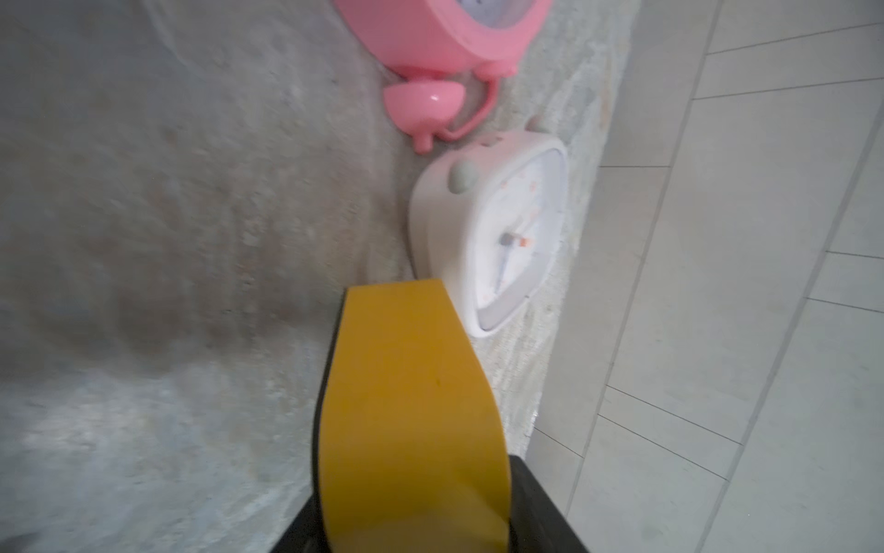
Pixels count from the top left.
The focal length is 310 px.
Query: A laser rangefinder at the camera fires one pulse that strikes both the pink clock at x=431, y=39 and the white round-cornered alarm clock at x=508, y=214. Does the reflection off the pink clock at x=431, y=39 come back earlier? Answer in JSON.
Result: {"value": "yes"}
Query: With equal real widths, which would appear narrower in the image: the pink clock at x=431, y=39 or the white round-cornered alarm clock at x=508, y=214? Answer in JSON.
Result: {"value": "the white round-cornered alarm clock"}
